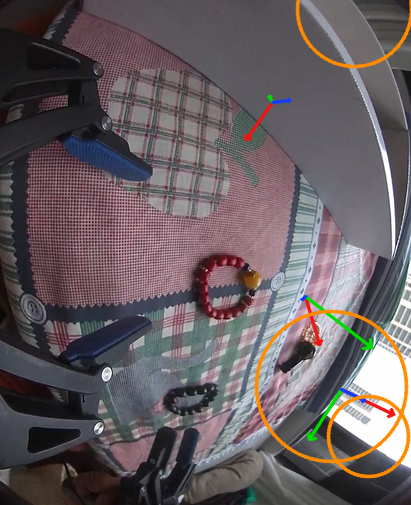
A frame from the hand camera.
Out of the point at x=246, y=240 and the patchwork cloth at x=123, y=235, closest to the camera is the patchwork cloth at x=123, y=235.
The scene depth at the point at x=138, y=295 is 0.140 metres.
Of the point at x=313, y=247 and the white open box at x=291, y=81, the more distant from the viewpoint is the point at x=313, y=247.
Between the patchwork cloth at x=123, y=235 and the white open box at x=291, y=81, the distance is 0.145 metres.
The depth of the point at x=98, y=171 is 0.102 metres.
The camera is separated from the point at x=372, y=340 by 0.490 metres.
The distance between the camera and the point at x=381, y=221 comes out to 0.175 metres.
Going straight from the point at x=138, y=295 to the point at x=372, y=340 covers 0.755 metres.
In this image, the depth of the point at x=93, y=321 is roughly 0.125 metres.
